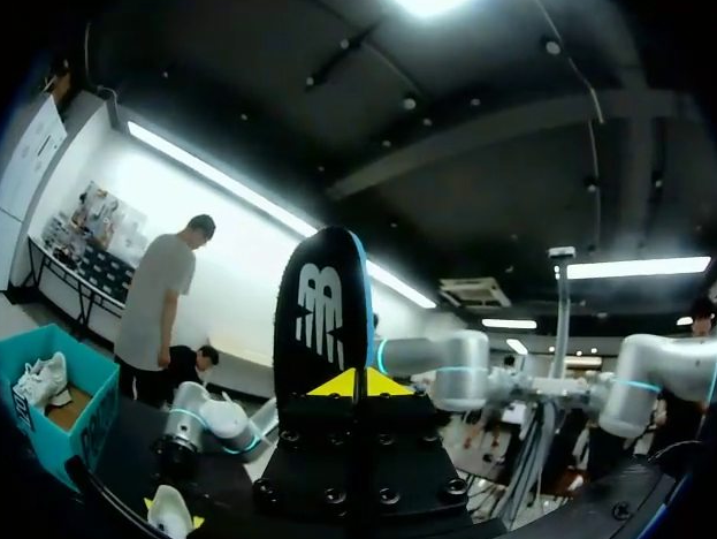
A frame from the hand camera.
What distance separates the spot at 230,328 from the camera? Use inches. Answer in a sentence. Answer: The spot at 230,328 sits 103.2 inches from the camera.
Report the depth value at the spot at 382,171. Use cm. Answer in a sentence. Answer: Measured from the camera, the spot at 382,171 is 245.4 centimetres away.
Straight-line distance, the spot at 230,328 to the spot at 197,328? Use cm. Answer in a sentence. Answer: The 3D distance between the spot at 230,328 and the spot at 197,328 comes to 43.4 centimetres.
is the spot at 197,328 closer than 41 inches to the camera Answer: no
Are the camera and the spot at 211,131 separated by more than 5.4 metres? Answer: no
